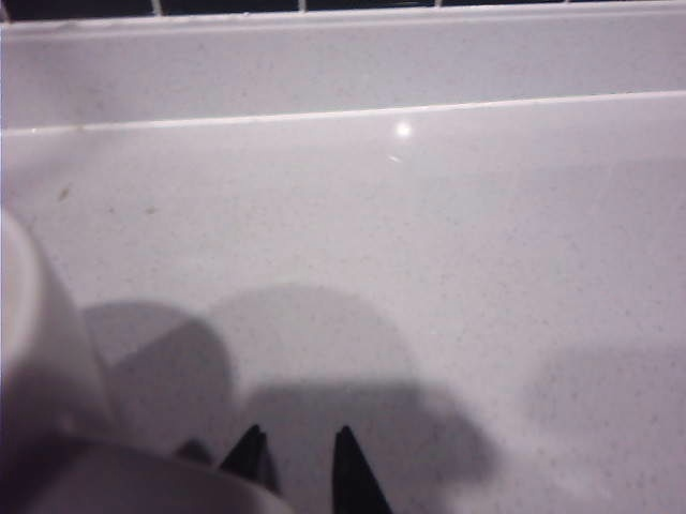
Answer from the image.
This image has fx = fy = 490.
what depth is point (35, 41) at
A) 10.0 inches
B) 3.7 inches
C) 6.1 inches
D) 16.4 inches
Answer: A)
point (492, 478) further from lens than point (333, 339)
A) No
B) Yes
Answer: A)
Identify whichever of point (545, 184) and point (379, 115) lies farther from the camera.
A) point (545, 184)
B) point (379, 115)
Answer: B)
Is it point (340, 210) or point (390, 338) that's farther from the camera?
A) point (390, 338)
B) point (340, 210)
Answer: B)
